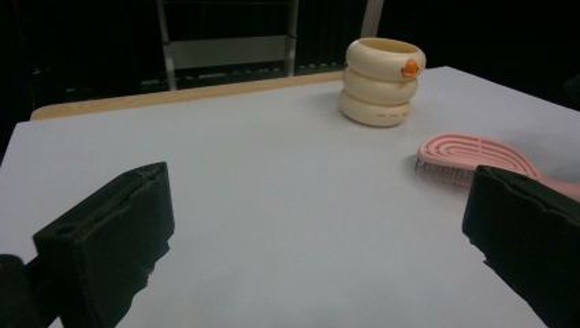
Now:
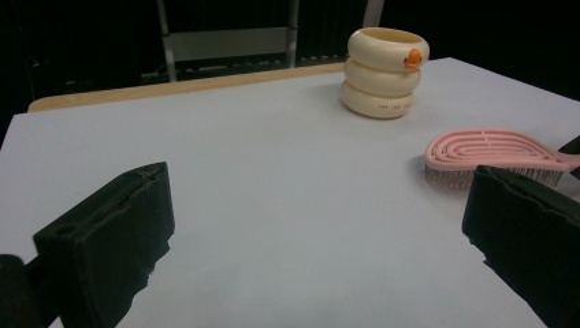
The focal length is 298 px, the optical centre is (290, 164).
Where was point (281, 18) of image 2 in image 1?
[280, 27]
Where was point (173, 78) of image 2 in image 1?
[172, 86]
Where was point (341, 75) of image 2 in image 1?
[339, 84]
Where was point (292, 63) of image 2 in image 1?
[290, 71]
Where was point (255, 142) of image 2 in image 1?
[255, 150]
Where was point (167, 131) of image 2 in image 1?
[168, 139]
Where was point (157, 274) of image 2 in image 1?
[157, 277]
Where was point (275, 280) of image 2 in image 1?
[276, 287]
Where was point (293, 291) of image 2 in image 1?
[293, 297]
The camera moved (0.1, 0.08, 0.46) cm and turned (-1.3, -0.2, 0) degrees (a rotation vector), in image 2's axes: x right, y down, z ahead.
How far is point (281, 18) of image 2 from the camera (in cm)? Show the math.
In image 1: (280, 27)
Lens distortion: small
Without the rotation = (280, 27) rotated by (1.3, 0.2, 0) degrees = (281, 19)
Parallax in y = 19 - 18 = 1 px, too small to triangulate
Estimated depth: about 205.1 cm
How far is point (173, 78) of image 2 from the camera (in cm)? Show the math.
In image 1: (172, 86)
Lens distortion: small
Without the rotation = (172, 86) rotated by (1.3, 0.2, 0) degrees = (172, 79)
Parallax in x = 172 - 173 = -1 px, too small to triangulate
Estimated depth: about 164.7 cm
